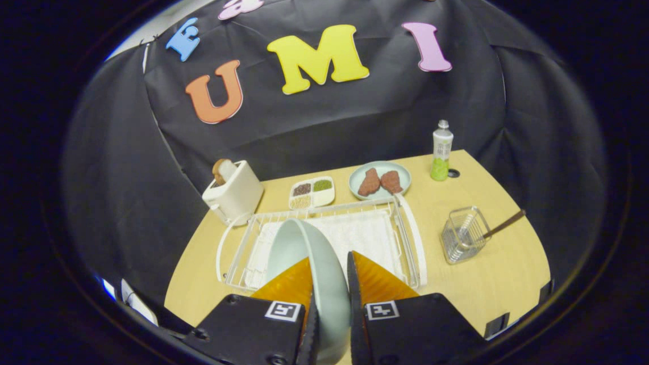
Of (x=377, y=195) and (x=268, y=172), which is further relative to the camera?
(x=268, y=172)

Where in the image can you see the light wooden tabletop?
[502, 279]

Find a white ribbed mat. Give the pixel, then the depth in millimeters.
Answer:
(359, 233), 432 millimeters

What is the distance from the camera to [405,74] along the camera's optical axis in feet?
1.82

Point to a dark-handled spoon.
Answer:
[504,225]

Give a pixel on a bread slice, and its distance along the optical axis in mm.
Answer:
[217,172], 536 mm

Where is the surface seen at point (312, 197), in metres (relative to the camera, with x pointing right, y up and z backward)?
(-0.041, -0.057, -0.611)

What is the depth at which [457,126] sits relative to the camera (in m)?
0.66

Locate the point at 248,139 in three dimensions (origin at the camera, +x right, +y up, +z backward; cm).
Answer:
(-34.8, 22.1, -76.5)

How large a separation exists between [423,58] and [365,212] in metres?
0.73

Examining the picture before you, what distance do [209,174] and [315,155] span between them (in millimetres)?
599

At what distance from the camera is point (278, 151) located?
81.0cm

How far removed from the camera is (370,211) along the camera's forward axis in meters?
0.48

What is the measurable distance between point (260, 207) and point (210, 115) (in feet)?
1.77

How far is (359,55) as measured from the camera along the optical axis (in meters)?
0.53

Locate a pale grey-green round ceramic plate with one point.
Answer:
(327,276)

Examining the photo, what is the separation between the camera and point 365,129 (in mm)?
732

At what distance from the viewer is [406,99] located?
62.6 centimetres

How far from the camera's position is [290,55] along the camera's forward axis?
0.53m

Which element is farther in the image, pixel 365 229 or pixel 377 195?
pixel 377 195

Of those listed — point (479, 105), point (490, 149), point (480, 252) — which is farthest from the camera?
point (490, 149)

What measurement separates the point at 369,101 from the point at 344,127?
16.4 centimetres

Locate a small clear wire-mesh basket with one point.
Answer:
(462, 235)
